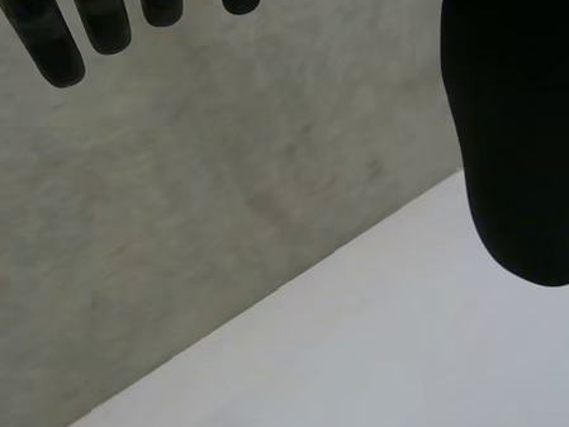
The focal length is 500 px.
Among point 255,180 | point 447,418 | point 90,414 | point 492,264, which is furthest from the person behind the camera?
point 255,180

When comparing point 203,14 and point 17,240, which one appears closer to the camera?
point 17,240

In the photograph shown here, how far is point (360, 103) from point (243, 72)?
183 millimetres

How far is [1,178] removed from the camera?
0.505 meters

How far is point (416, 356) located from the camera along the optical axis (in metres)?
0.379

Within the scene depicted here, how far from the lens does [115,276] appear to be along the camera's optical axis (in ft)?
1.839

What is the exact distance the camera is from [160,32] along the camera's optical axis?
0.583 metres

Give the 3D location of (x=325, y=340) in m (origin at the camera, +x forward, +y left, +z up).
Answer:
(0.464, -0.036, -0.116)

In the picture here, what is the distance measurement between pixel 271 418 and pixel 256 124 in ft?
1.232

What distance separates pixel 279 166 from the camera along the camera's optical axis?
2.155 feet

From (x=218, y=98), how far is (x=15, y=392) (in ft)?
1.323

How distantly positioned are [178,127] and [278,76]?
0.512 feet

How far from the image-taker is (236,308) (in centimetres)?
62.8

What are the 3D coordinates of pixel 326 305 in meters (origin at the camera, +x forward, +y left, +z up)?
(0.534, -0.043, -0.097)

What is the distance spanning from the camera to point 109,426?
49.0 centimetres

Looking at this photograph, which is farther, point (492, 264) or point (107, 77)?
point (107, 77)

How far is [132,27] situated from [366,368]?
452 mm

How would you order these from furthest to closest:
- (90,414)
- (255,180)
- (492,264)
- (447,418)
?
(255,180) > (90,414) > (492,264) > (447,418)

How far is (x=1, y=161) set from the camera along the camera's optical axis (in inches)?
19.88

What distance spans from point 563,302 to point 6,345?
1.688 feet

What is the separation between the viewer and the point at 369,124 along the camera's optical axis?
72.4 centimetres

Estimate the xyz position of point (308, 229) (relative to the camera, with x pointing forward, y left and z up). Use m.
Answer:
(0.677, -0.032, -0.022)

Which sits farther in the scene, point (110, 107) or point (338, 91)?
point (338, 91)
